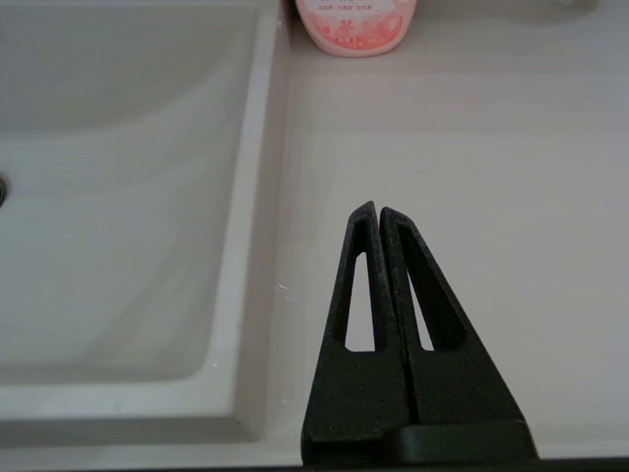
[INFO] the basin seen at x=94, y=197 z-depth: 39.7cm
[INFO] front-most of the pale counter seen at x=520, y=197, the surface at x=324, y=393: the surface at x=324, y=393
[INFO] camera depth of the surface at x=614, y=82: 36.2cm
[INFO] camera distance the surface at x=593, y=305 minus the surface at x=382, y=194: -5.9cm
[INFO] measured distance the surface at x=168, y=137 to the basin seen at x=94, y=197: 8.5cm
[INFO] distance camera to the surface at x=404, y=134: 34.8cm
